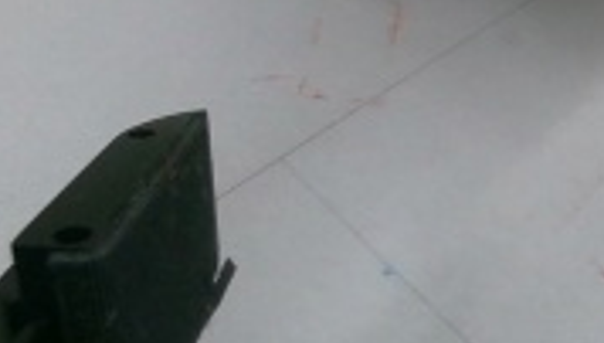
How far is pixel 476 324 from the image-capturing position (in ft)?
0.532

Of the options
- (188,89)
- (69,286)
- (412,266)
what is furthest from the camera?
(188,89)

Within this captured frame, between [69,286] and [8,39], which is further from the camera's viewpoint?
[8,39]

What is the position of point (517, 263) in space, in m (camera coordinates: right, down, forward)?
(0.052, 0.022, 0.172)

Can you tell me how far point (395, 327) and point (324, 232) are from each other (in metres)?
0.030

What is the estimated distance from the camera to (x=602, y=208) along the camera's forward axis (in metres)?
0.180

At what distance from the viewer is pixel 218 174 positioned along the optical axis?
19.1 cm

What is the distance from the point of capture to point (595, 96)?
0.662 feet

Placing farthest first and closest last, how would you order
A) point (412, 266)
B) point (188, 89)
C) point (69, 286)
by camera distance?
point (188, 89) → point (412, 266) → point (69, 286)

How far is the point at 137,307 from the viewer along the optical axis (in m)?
0.085

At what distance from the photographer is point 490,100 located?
20.3 centimetres

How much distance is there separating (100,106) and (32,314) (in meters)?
0.132

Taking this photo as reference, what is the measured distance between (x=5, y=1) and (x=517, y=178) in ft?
0.518

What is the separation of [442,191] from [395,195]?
0.012 metres

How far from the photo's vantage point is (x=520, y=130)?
196 millimetres

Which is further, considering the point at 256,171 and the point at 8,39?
the point at 8,39

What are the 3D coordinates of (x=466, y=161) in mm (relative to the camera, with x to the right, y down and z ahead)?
(44, -3, 190)

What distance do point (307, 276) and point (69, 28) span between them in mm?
108

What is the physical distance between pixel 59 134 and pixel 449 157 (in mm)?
102

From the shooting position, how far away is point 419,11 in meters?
0.224

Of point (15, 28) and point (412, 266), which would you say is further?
point (15, 28)

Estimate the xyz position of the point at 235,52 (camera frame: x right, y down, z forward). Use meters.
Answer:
(-0.018, -0.033, 0.216)

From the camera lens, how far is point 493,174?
0.188 metres
